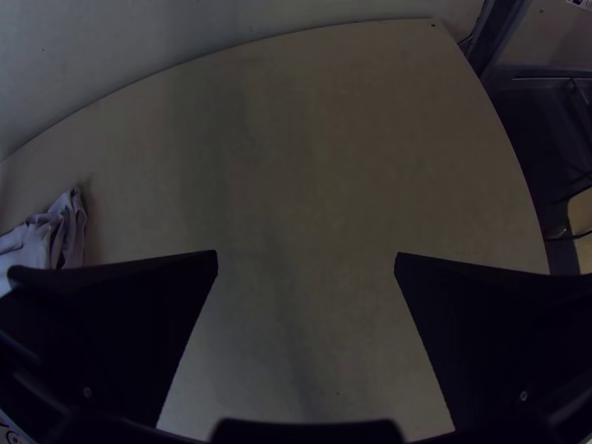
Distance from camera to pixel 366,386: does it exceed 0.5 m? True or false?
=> False
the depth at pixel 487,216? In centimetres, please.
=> 27.1 cm
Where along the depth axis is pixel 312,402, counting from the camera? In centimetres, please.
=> 25.9 cm
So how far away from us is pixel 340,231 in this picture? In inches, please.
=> 11.4 in
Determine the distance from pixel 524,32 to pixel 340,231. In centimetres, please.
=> 57.7 cm
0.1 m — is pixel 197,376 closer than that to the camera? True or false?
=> False
